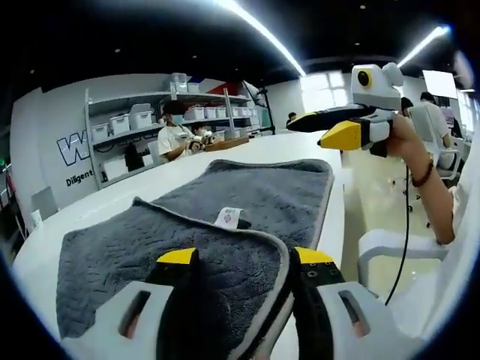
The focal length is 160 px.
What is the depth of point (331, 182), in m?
0.239
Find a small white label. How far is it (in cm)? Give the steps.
Position in the image: (227, 218)
Opposite edges: (225, 227), (231, 206)
Span in pixels = √((231 − 225)² + (227 − 206)²) = 22 px
Physical span ≈ 2.5 cm
Distance from the camera = focal length × physical span / span in pixels = 160 × 2.5 / 22 = 18.2 cm
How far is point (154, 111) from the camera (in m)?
2.483
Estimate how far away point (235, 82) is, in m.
4.355
